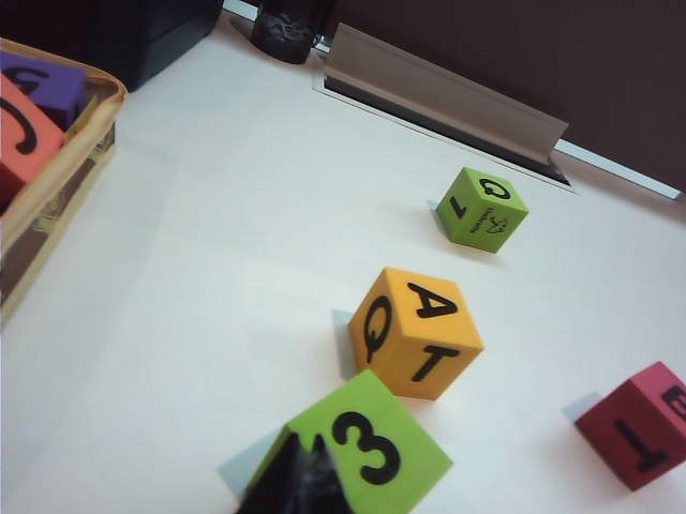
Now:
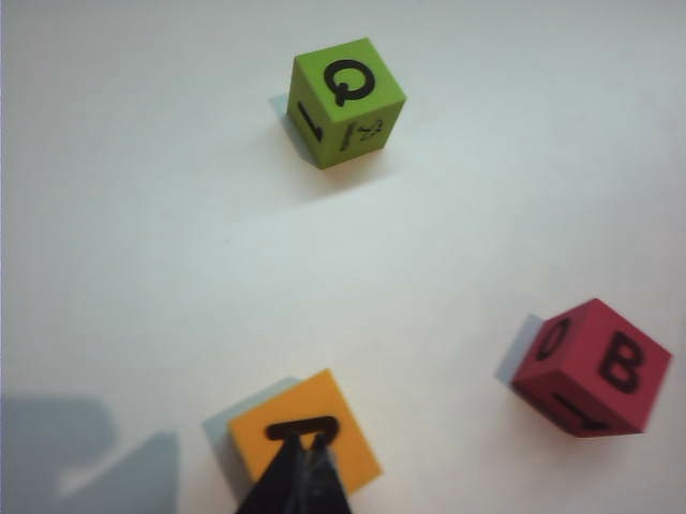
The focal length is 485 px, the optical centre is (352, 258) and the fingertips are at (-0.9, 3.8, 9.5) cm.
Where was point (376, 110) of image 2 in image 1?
[508, 208]
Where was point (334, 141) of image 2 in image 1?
[471, 220]
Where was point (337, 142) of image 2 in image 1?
[472, 222]
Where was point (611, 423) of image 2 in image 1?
[670, 450]
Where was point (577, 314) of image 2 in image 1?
[641, 373]
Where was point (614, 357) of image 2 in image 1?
[675, 397]
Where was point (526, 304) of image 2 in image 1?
[592, 382]
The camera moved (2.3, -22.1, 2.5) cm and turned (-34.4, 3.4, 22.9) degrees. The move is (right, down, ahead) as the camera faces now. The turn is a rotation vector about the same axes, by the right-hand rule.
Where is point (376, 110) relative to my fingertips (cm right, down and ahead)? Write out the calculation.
In image 1: (508, 208)
Lens distortion: small
Without the rotation = (508, 208) rotated by (34.4, -3.4, -22.9) degrees = (411, -221)
Parallax in y = -221 - 110 = -331 px
Pixels from centre = -221 - 258 = -479 px
Depth = (focal length * move down - pixels from centre * move ahead) / parallax = (485 * (-22.1) - (-479) * 2.5) / (-331) = (-10718.5 - (-1197.5)) / (-331) = -9521 / (-331) = 28.8 cm
Right of the camera = (x - centre x) * depth / focal length = (376 - 352) * 28.8 / 485 = 1.4 cm
Down from the camera = (y - centre y) * depth / focal length = (110 - 258) * 28.8 / 485 = -8.8 cm
Offset = (right, down, depth) - fingertips = (1.4, -8.8, 28.8) - (-0.9, 3.8, 9.5) = (2.3, -12.6, 19.3) cm
Between the fingers? no
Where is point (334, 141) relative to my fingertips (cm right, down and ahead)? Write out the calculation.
In image 1: (471, 220)
Lens distortion: small
Without the rotation = (471, 220) rotated by (34.4, -3.4, -22.9) degrees = (371, -179)
Parallax in y = -179 - 141 = -320 px
Pixels from centre = -179 - 258 = -437 px
Depth = (focal length * move down - pixels from centre * move ahead) / parallax = (485 * (-22.1) - (-437) * 2.5) / (-320) = (-10718.5 - (-1092.5)) / (-320) = -9626 / (-320) = 30.1 cm
Right of the camera = (x - centre x) * depth / focal length = (334 - 352) * 30.1 / 485 = -1.1 cm
Down from the camera = (y - centre y) * depth / focal length = (141 - 258) * 30.1 / 485 = -7.3 cm
Offset = (right, down, depth) - fingertips = (-1.1, -7.3, 30.1) - (-0.9, 3.8, 9.5) = (-0.2, -11.1, 20.6) cm
Between the fingers? no
